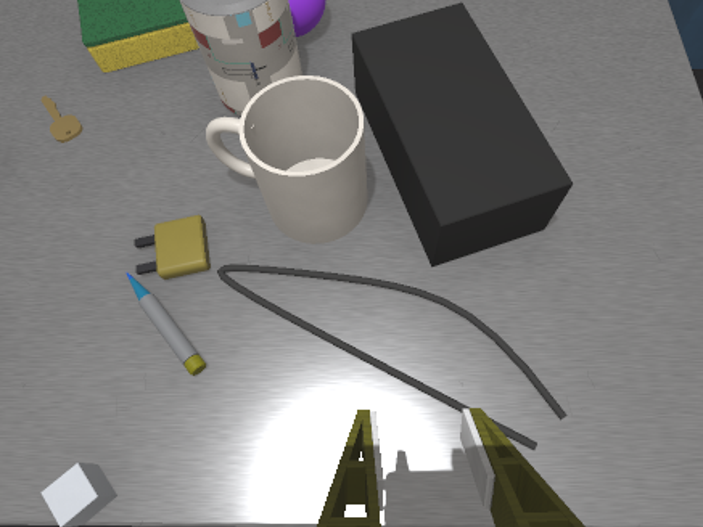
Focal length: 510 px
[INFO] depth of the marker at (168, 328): 34.6 centimetres.
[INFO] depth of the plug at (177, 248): 36.8 centimetres.
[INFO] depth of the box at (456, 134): 33.5 centimetres.
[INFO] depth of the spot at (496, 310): 35.0 centimetres.
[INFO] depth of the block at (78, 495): 29.4 centimetres.
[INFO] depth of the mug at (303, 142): 38.5 centimetres.
